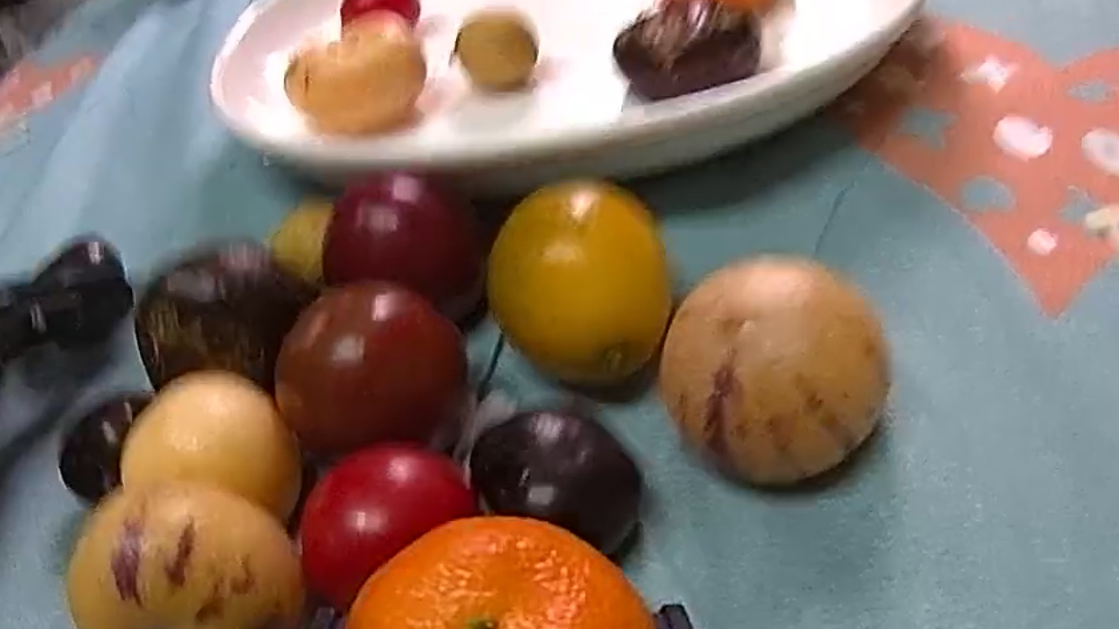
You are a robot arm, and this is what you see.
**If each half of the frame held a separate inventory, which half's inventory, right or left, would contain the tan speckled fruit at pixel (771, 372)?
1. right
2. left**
1

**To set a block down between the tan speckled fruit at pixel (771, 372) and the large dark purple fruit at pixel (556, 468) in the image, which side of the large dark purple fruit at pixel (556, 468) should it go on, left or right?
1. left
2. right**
2

